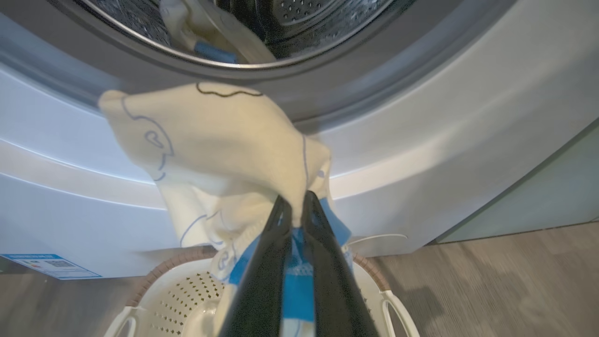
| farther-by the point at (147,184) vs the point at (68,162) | 3.9 centimeters |
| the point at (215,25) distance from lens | 23.2 centimeters |
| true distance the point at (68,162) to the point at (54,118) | 4.6 centimeters |
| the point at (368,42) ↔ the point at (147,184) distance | 22.6 centimeters |
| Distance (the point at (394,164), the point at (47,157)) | 28.7 centimeters |
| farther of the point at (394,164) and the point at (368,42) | The point at (394,164) |
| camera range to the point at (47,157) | 16.9 centimeters |
